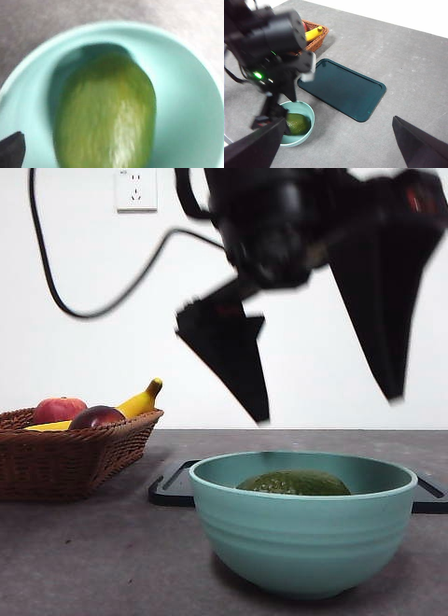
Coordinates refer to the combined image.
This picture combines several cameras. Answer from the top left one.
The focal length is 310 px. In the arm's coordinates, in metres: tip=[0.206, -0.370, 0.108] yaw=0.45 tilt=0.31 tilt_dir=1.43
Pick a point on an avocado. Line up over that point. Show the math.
Avocado: pixel (104, 124)
Going straight down, the gripper lands at: (129, 114)
Gap right in the image ≈ -0.012 m
Gap up in the image ≈ -0.005 m
Image right, in the arm's axes = (cos(yaw), sin(yaw)) = (cos(0.45), sin(0.45)) = (0.900, 0.435)
Image up, in the arm's axes = (-sin(yaw), cos(yaw)) = (-0.435, 0.900)
Move = gap right * image right + gap up * image up = -0.012 * (0.900, 0.435) + (-0.005) * (-0.435, 0.900) = (-0.009, -0.010) m
New position = tip + move = (0.206, -0.370) + (-0.009, -0.010) = (0.197, -0.380) m
Length of the move = sqrt((-0.009)^2 + (-0.010)^2) = 0.013 m
Lined up already (within 0.02 m)? 0.013 < 0.02, so yes
